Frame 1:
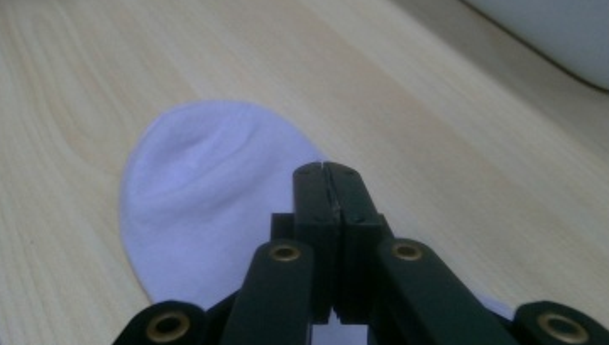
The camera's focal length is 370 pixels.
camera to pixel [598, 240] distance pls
approx. 0.145 m

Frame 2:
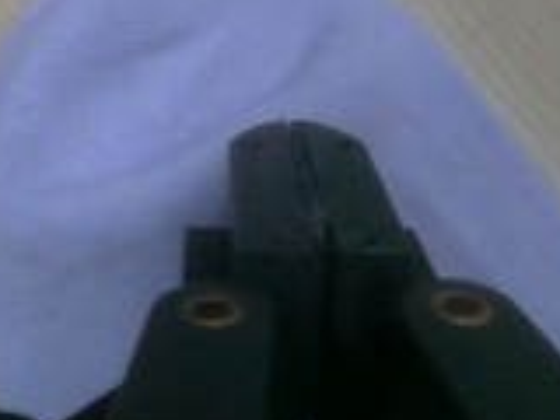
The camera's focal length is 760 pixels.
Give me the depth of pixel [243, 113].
approx. 0.102 m

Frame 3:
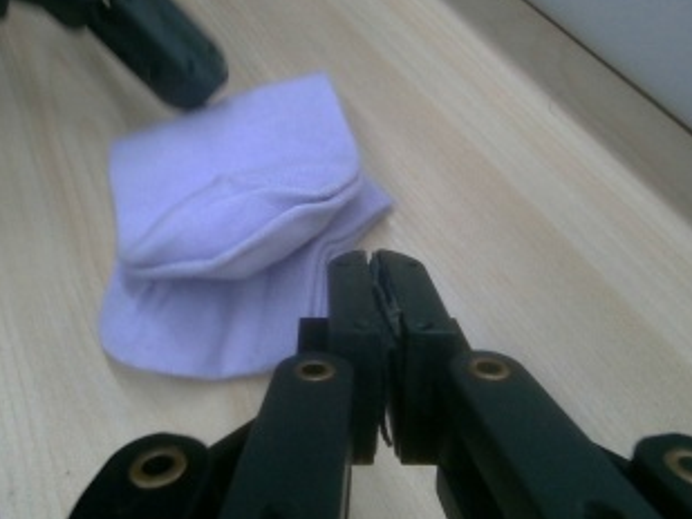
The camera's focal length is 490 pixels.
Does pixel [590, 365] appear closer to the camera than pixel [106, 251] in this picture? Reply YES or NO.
YES

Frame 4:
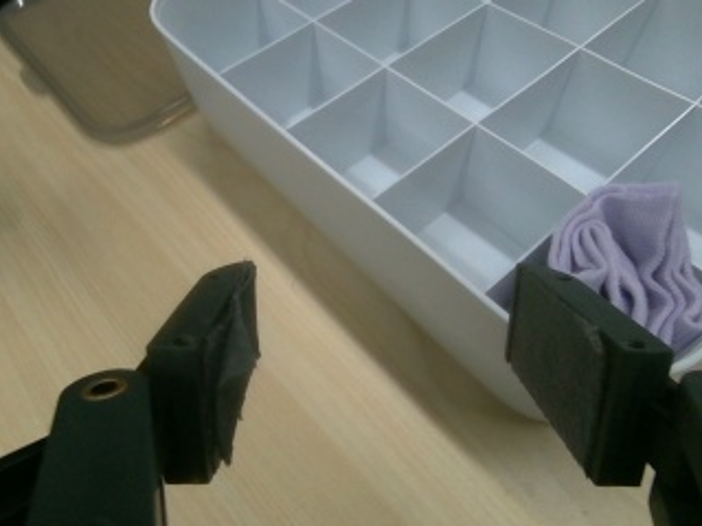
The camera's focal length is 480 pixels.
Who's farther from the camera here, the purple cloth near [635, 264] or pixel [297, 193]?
pixel [297, 193]

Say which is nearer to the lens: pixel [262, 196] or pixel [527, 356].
pixel [527, 356]

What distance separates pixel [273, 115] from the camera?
approx. 0.297 m

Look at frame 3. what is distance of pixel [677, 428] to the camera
approx. 0.139 m

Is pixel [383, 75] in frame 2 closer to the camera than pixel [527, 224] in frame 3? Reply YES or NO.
YES

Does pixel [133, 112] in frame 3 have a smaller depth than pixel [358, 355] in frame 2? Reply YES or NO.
NO

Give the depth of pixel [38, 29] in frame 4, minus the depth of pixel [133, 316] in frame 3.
0.239 m

